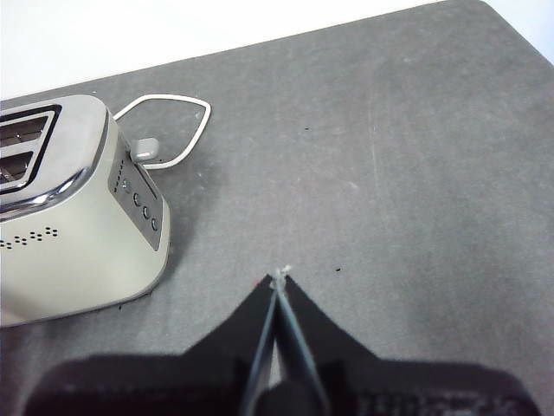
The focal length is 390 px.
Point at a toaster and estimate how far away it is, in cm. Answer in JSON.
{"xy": [70, 225], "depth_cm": 32.7}
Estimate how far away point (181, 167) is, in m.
0.57
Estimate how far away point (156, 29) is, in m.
0.72
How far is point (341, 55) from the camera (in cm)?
67.8
